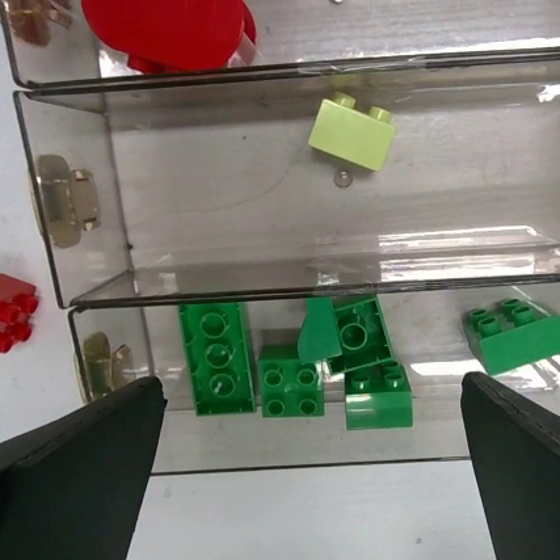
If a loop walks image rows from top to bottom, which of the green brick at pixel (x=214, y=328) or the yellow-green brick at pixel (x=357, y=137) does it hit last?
The green brick.
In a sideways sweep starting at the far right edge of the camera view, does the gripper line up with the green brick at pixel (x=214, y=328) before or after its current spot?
After.
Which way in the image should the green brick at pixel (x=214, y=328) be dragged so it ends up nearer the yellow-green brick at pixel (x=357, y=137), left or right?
Right.
